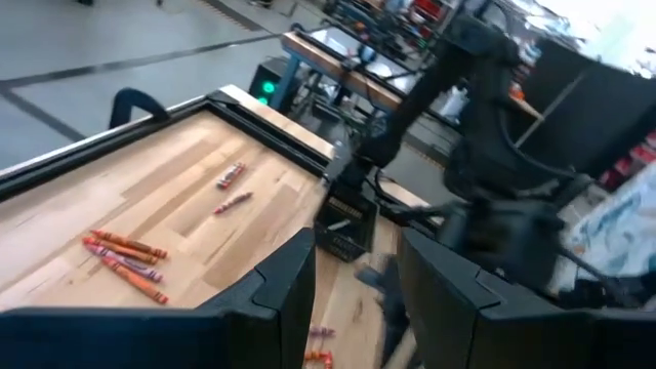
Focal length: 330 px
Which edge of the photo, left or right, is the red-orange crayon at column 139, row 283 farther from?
right
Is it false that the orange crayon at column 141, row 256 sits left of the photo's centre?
no
